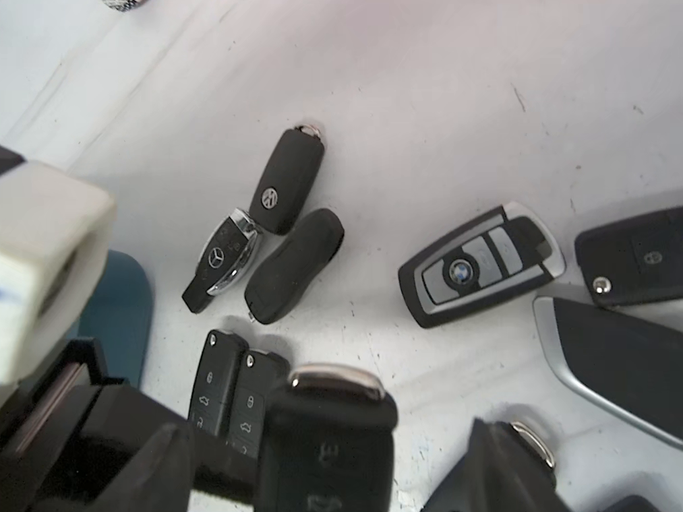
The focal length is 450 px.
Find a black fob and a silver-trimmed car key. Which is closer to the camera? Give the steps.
Black fob: at (294, 264), depth ≈ 26.9 cm
Silver-trimmed car key: at (671, 382), depth ≈ 17.5 cm
Comparison: 17.5 < 26.9
Answer: silver-trimmed car key
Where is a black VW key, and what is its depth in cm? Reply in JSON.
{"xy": [262, 368], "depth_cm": 26.9}
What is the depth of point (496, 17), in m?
0.259
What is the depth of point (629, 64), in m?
0.220
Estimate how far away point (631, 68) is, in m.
0.219
